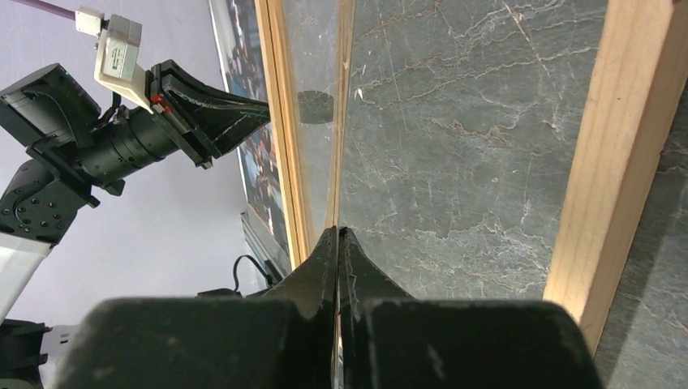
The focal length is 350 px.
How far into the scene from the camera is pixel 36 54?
0.602 meters

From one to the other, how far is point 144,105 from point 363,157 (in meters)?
0.211

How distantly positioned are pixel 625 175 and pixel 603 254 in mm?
29

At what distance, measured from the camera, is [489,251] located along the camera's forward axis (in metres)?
0.179

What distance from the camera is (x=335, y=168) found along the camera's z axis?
319mm

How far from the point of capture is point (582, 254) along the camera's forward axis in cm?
12.1

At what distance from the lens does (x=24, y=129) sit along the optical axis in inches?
12.39

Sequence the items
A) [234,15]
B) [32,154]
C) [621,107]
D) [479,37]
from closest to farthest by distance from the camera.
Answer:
[621,107] → [479,37] → [32,154] → [234,15]

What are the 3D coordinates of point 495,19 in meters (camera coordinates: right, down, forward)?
(0.064, -0.073, 0.145)

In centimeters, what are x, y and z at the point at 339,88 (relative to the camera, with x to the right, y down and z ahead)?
(-0.2, -8.4, 27.6)

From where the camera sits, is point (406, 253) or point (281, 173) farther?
point (281, 173)

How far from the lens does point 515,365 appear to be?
30 mm

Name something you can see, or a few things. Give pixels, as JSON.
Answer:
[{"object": "clear pane", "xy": [312, 162]}]

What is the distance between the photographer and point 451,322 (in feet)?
0.105

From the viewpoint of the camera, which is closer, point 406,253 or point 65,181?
point 406,253

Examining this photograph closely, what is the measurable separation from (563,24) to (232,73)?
52.3 centimetres

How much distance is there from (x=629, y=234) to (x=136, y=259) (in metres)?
0.895

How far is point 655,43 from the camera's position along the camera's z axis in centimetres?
9.1
